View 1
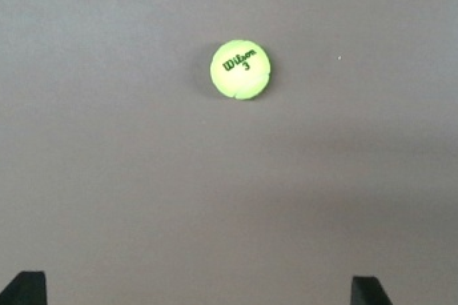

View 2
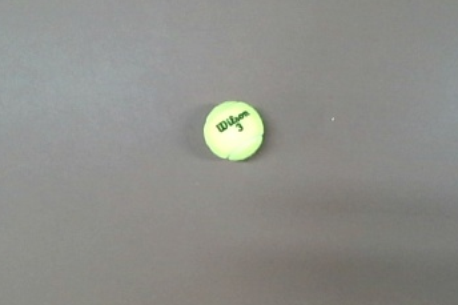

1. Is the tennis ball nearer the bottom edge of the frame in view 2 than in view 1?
Yes
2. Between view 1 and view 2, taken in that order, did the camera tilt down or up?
Up
